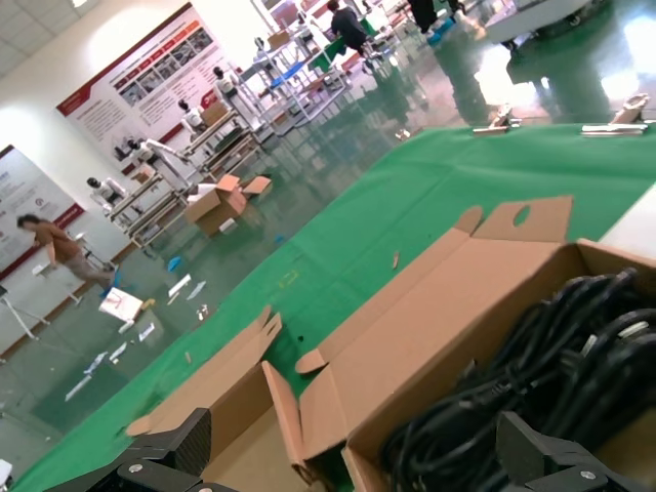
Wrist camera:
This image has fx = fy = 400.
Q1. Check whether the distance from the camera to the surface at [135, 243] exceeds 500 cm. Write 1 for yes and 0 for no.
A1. 1

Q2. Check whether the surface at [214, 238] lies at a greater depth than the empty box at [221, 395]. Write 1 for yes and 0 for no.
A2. 1

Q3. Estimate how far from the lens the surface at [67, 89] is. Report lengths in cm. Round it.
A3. 634 cm, roughly.

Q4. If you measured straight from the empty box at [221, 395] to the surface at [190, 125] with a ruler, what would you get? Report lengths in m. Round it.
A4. 7.08 m

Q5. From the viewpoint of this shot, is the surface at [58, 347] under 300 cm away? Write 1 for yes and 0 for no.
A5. 0

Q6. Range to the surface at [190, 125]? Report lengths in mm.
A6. Approximately 6798 mm.

